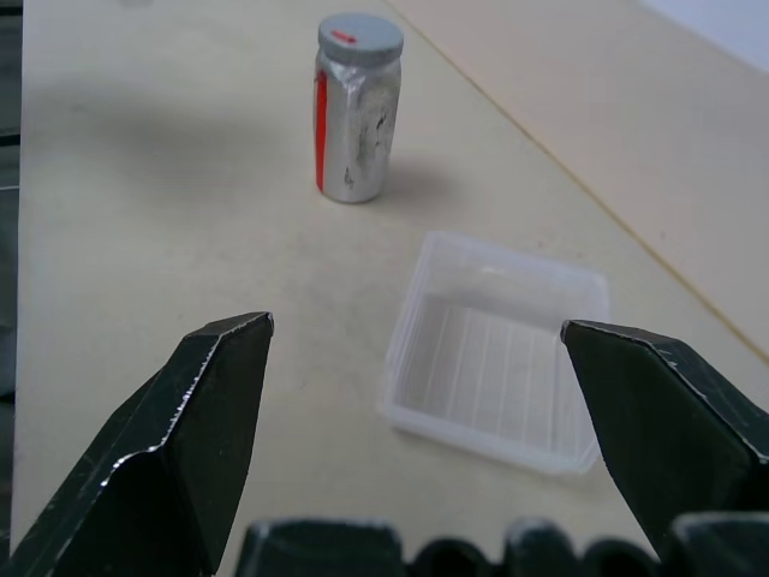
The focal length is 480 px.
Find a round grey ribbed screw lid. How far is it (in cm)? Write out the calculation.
Position in the image: (353, 39)
Edges: (319, 39), (403, 39)
Apparent span = 403 − 319 = 84 px
True span ≈ 5.0 cm
Distance from the camera = focal length × true span ÷ apparent span = 480 × 5.0 ÷ 84 = 28.6 cm
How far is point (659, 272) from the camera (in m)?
0.342
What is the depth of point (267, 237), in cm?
32.2
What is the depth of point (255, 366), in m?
0.092
